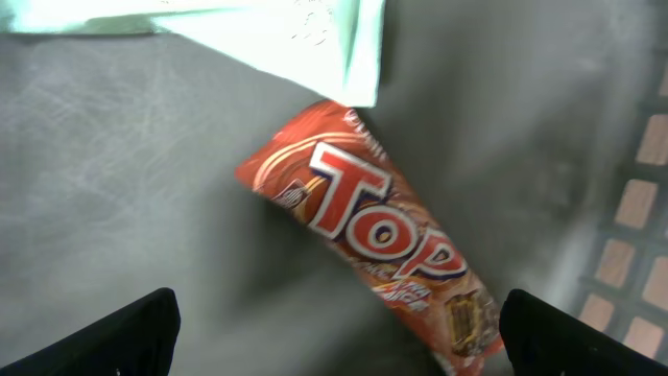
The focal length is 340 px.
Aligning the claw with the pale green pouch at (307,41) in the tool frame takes 8 mm to the left and 67 mm up.
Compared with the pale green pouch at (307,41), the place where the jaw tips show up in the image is lower.
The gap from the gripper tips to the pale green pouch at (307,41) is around 81 mm.
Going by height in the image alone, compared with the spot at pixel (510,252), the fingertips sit lower.
